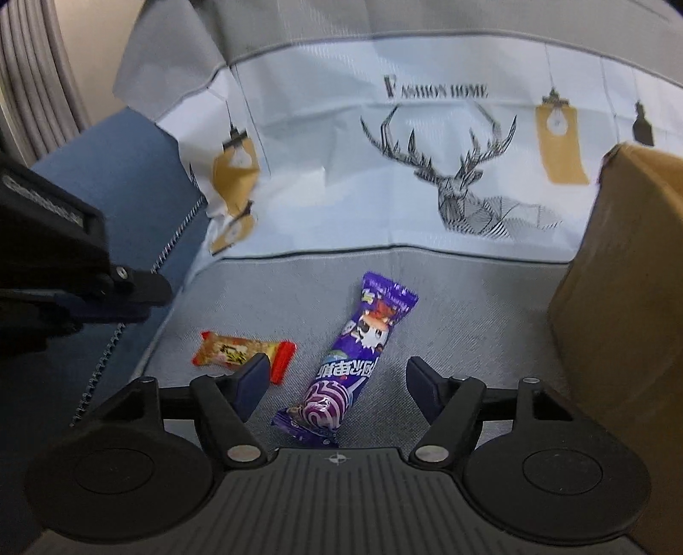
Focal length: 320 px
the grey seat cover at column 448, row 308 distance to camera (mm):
202
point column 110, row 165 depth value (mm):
198
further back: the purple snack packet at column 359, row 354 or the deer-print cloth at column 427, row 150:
deer-print cloth
